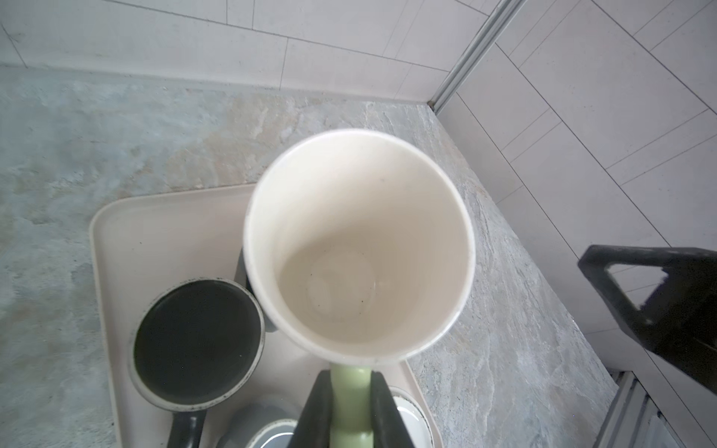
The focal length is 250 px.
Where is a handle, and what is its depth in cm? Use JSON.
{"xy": [188, 422], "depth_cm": 15.2}
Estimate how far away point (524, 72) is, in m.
0.554
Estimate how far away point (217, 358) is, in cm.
16.3
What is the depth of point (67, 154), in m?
0.268
